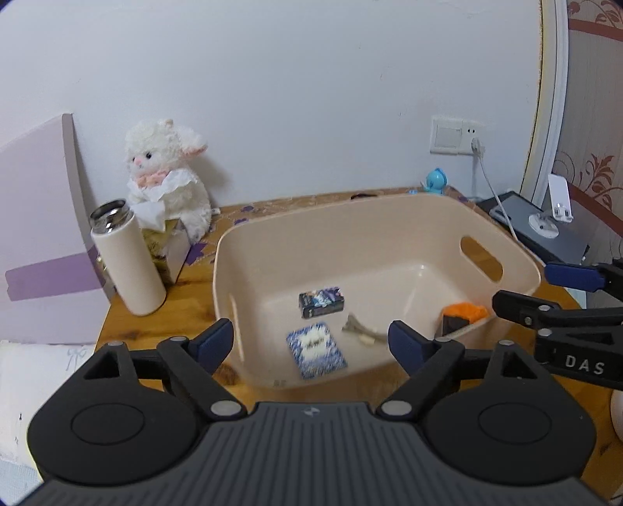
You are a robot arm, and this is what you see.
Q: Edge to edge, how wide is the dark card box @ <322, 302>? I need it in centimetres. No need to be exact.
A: 3 centimetres
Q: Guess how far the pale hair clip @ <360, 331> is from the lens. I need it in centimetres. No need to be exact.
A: 32 centimetres
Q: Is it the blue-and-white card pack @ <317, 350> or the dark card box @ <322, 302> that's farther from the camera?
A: the dark card box
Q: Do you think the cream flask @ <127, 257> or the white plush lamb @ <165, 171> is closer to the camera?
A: the cream flask
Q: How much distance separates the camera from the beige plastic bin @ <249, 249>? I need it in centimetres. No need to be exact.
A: 32 centimetres
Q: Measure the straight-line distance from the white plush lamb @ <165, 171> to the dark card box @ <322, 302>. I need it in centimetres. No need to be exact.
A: 34 centimetres
